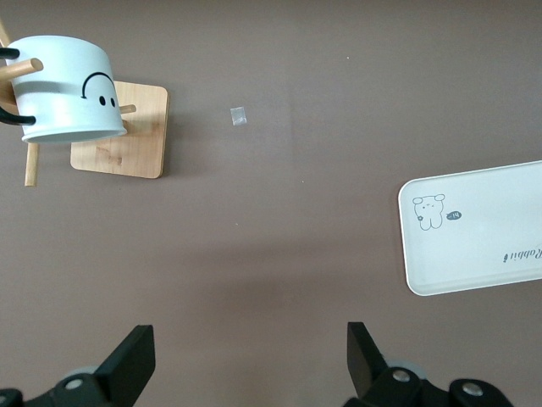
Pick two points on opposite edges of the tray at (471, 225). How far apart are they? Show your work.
Real span ≈ 21.6 cm
Opposite edges: (467, 172), (483, 287)
Apparent span = √((483 − 467)² + (287 − 172)²) = 116 px
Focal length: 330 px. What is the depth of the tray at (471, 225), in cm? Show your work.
Distance from the camera = focal length × real span ÷ apparent span = 330 × 21.6 ÷ 116 = 61.4 cm
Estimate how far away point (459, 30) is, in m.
0.566
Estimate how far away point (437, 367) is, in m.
0.622
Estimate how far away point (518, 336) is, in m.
0.619
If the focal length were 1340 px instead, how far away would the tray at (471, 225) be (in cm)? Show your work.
Distance from the camera = focal length × real span ÷ apparent span = 1340 × 21.6 ÷ 116 = 249.5 cm
